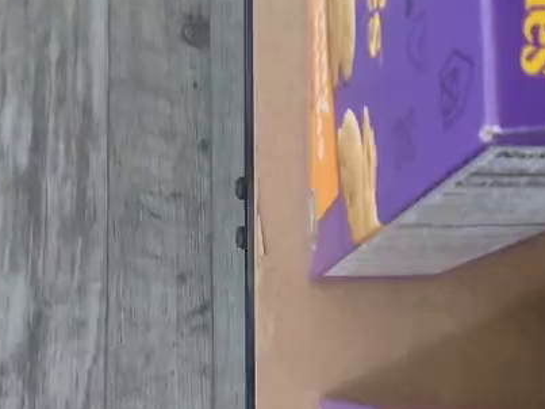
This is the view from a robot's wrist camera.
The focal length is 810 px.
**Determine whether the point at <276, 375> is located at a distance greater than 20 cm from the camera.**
yes

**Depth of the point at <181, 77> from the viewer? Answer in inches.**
That's 15.3 in.

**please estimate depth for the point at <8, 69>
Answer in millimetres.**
It's roughly 382 mm from the lens.

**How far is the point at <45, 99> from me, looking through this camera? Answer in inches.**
Somewhere near 15.0 in.

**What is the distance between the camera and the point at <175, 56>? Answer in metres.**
Estimated at 0.390 m.

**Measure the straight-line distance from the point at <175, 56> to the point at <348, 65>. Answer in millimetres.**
That's roughly 198 mm.

